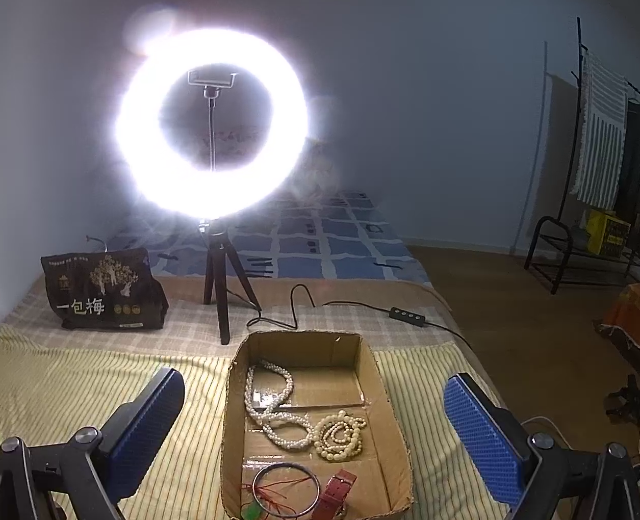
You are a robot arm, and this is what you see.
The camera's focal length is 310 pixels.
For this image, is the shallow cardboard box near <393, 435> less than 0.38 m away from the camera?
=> yes
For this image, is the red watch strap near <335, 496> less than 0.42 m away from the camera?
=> yes
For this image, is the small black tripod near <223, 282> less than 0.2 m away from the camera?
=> no
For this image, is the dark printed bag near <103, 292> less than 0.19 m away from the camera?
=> no
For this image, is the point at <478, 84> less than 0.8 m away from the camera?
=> no
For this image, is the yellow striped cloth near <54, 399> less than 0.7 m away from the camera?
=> yes
